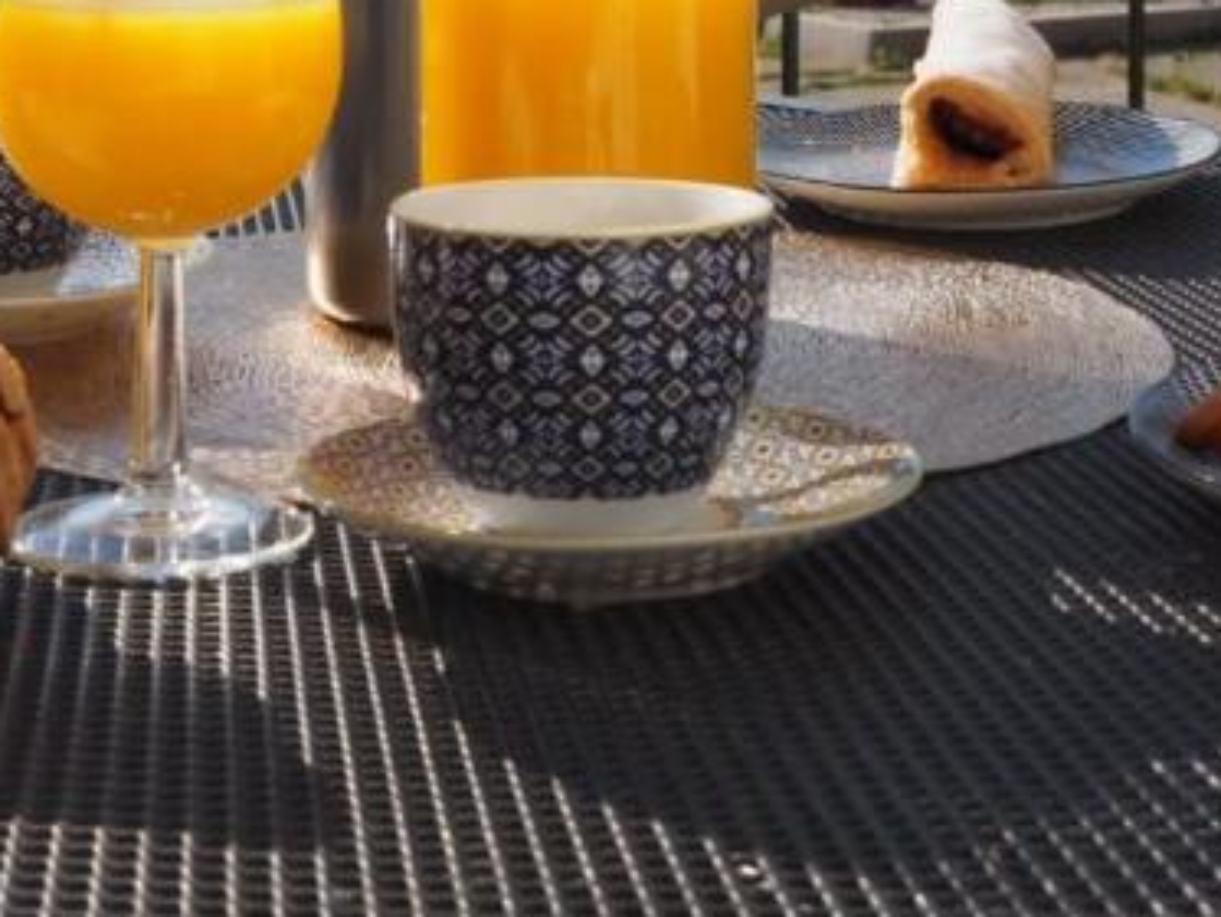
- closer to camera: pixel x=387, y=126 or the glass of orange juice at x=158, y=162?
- The glass of orange juice at x=158, y=162
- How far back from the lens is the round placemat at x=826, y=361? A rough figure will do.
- 953 mm
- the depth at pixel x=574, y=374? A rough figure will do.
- 763 mm
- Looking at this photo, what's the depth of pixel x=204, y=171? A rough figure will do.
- 859 mm
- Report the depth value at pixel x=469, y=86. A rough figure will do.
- 999 mm
